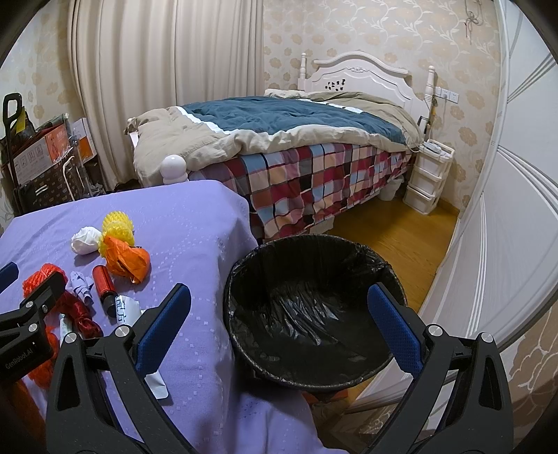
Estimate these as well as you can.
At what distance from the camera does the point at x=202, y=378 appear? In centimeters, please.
Around 13.1 cm.
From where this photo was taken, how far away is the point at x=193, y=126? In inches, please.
It's about 27.6 in away.
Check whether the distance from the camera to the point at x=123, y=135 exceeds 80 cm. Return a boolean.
true
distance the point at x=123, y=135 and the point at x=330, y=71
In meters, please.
2.218 m
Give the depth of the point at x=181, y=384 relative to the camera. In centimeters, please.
The point at x=181, y=384 sits about 12.4 cm away.
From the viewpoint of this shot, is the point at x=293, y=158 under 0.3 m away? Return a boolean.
false
